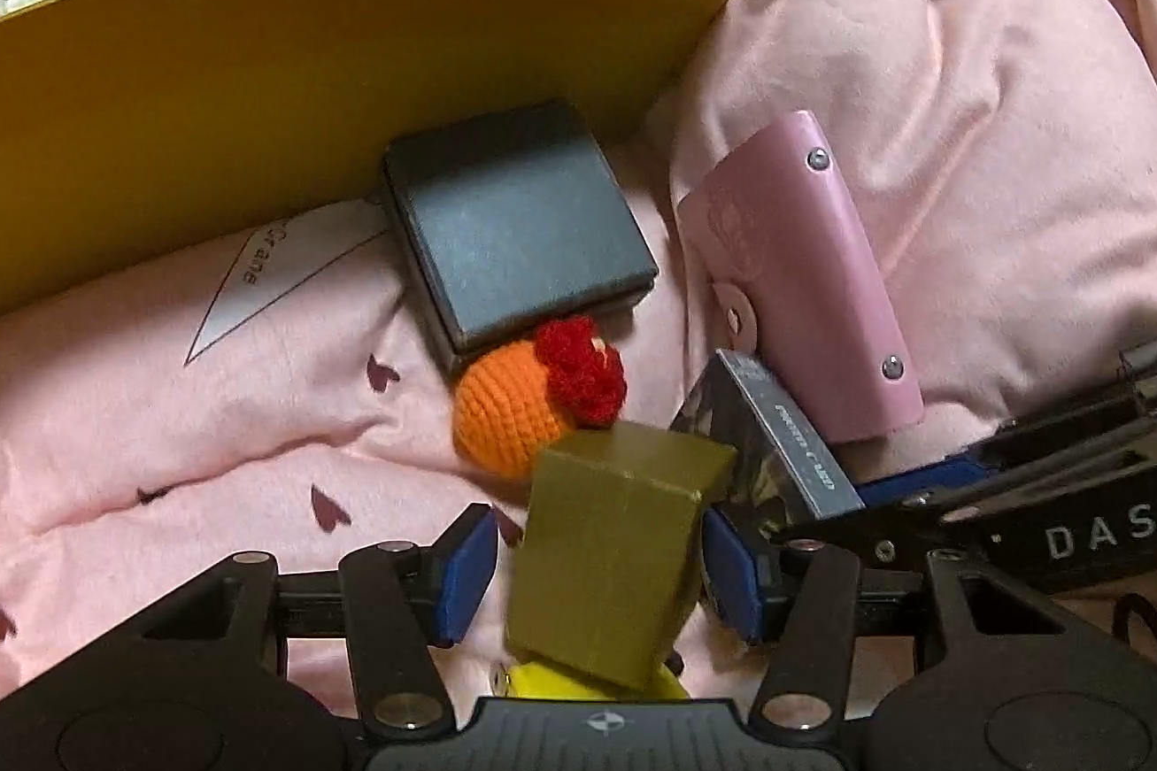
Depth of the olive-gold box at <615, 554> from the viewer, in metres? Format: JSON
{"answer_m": 0.152}
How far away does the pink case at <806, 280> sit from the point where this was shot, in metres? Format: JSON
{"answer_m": 0.192}
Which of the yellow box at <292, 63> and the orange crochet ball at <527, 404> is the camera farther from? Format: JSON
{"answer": "orange crochet ball"}
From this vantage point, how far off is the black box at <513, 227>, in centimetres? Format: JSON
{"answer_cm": 20.5}
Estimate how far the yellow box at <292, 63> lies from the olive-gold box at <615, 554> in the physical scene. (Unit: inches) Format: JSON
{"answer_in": 5.9}
